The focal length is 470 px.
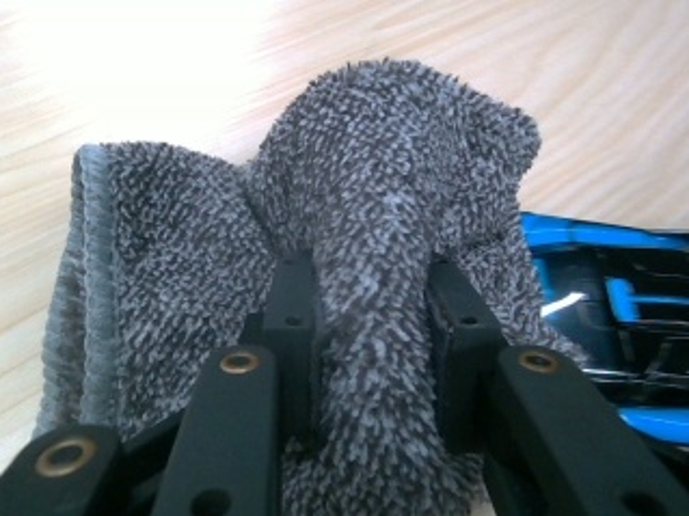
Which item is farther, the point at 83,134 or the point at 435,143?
the point at 83,134

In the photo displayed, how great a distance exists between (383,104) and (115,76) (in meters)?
0.136

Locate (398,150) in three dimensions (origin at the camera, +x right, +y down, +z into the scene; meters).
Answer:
(0.010, -0.019, 0.085)

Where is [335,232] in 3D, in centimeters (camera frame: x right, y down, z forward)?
(-0.2, -0.4, 8.0)

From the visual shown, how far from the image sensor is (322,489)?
6.6 centimetres

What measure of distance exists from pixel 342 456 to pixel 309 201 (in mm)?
46

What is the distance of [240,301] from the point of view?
0.093 metres

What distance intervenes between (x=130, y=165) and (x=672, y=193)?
19.7 centimetres

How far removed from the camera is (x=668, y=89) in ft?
0.737

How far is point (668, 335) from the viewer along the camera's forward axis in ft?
0.392

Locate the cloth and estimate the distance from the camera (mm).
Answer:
[389,171], 83 mm

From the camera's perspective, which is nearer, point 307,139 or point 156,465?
point 156,465

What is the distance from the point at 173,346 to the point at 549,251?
0.104m

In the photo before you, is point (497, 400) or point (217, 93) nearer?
point (497, 400)

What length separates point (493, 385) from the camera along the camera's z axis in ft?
0.217

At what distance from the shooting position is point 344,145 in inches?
3.39

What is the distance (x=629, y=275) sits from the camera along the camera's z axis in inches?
5.04

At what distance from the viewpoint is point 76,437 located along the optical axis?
0.176ft
